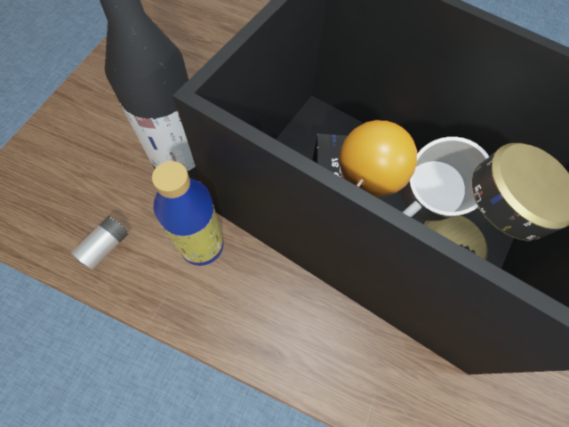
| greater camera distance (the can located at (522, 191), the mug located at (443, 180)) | The mug |
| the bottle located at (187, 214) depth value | 35.5 centimeters |
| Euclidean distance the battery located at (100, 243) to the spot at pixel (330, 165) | 29.4 centimeters |
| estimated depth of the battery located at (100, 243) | 45.2 centimeters |
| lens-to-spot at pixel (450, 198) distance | 47.0 centimeters |
